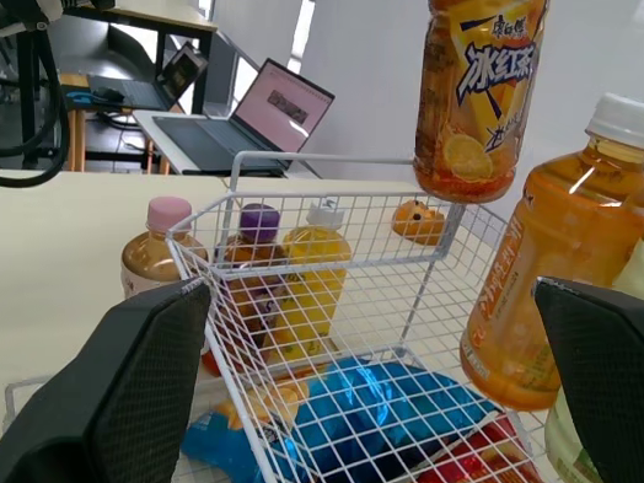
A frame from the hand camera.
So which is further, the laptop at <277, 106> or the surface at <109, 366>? The laptop at <277, 106>.
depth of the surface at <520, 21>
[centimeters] 21.2 cm.
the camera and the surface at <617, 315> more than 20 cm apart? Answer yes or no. No.
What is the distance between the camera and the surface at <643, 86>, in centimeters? 66.9 cm.
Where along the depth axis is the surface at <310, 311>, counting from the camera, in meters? 0.402 m.
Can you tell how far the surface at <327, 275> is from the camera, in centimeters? 39.0 cm.
